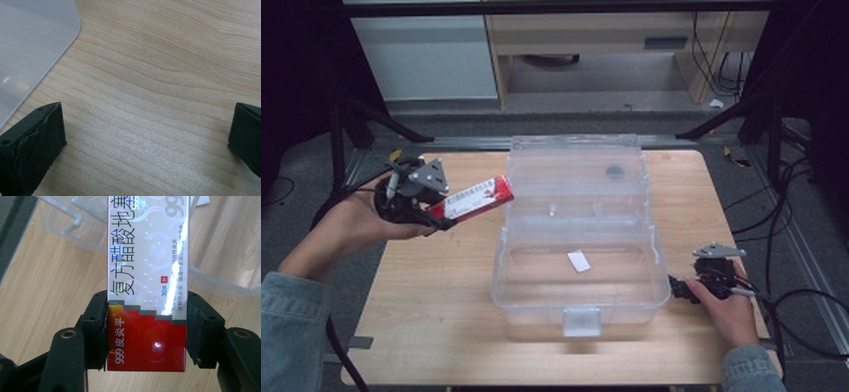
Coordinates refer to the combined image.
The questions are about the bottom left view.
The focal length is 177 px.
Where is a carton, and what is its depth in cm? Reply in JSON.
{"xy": [145, 282], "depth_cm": 8.7}
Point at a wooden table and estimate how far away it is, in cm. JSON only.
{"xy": [36, 297], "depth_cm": 38.6}
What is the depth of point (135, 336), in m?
0.086
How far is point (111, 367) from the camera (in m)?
0.087
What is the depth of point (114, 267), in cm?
8.5
